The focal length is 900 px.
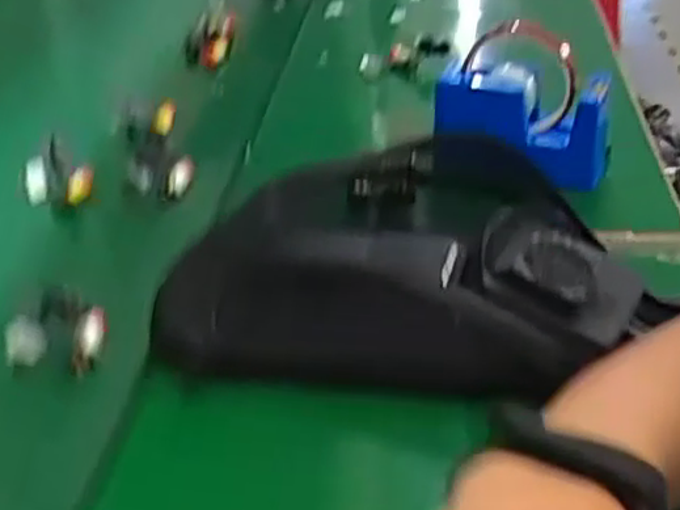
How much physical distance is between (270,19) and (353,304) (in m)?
0.745

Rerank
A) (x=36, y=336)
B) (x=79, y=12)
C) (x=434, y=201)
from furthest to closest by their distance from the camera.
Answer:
(x=79, y=12) → (x=434, y=201) → (x=36, y=336)

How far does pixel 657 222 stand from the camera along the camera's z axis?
161.3 cm

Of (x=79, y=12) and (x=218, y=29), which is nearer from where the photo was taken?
(x=218, y=29)

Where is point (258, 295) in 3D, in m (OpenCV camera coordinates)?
(-0.045, 0.023, 0.515)

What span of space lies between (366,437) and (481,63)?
32.1 cm

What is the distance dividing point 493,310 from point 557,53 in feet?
0.918

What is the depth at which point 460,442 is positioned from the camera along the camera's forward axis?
0.507 m

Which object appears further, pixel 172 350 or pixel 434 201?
pixel 434 201

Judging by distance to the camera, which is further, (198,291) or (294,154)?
(294,154)

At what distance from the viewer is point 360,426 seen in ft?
1.687

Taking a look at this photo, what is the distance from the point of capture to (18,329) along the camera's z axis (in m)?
0.540

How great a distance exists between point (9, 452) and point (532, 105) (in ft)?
1.644

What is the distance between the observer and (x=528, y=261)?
475mm

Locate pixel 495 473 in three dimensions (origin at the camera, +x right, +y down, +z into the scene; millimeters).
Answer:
(43, 60, 248)

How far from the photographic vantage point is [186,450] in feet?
1.713

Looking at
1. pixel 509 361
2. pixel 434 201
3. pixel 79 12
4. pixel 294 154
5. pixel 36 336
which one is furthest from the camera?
pixel 79 12

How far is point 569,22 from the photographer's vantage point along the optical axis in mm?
1403

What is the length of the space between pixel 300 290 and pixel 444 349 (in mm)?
88

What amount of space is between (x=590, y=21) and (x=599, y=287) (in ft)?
3.507

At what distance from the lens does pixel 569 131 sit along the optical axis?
700 mm

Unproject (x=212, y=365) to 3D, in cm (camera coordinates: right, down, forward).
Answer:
(-7.1, 6.2, 51.9)

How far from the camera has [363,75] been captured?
92.2 cm
